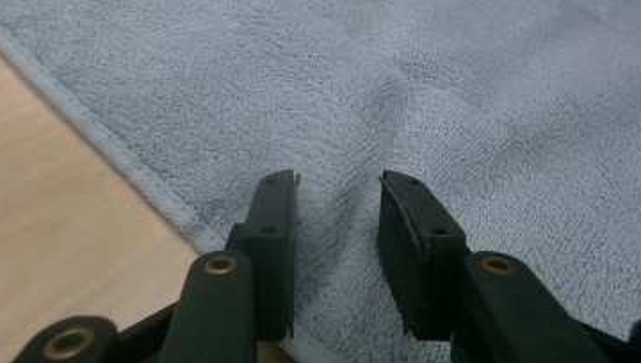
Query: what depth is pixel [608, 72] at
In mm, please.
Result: 193
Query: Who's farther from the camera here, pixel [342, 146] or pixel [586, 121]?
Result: pixel [586, 121]
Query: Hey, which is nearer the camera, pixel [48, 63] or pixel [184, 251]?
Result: pixel [184, 251]
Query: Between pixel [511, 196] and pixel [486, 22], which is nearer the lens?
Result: pixel [511, 196]
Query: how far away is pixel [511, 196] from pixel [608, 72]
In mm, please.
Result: 117
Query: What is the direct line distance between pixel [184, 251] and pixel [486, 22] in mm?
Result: 186
